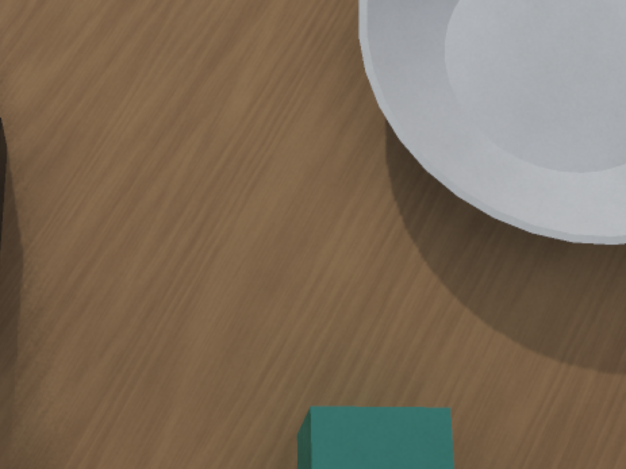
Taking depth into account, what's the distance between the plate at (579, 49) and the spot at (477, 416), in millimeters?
149 mm

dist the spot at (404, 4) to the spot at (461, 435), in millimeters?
159 mm

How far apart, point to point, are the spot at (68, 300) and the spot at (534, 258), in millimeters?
166 mm

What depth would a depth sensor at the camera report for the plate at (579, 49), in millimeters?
543 mm

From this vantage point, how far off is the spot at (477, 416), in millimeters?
491 mm

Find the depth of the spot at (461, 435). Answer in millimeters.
488 mm

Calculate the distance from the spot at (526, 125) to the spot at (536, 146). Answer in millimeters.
9 mm

